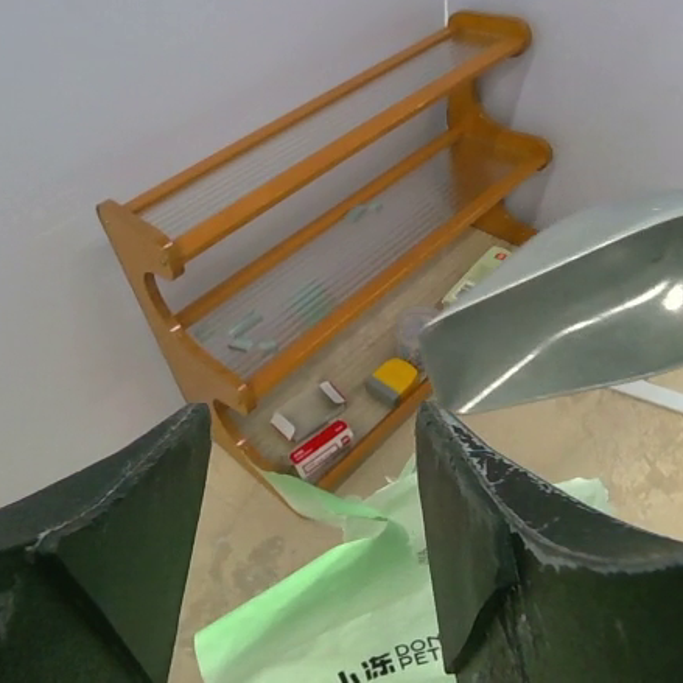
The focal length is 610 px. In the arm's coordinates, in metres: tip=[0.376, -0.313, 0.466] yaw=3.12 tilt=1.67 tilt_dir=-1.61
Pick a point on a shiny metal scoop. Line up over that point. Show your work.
Shiny metal scoop: pixel (629, 290)
Where the gripper would land: below the picture
Offset right in the picture ≈ 0.120 m
Offset up in the picture ≈ 0.098 m
Picture right, in the arm's axes = (cos(yaw), sin(yaw)) = (cos(3.12), sin(3.12)) = (-1.000, 0.022)
Picture up, in the arm's axes = (-sin(yaw), cos(yaw)) = (-0.022, -1.000)
Move = offset right × picture right + offset up × picture up = 0.120 × (-1.000, 0.022) + 0.098 × (-0.022, -1.000) = (-0.122, -0.095) m
Target = tip + move = (0.376, -0.313) + (-0.122, -0.095) = (0.254, -0.408) m
Distance to move = √((-0.122)² + (-0.095)²) = 0.155 m
Lined up before the move (within 0.02 m)? 0.155 ≥ 0.02, so no
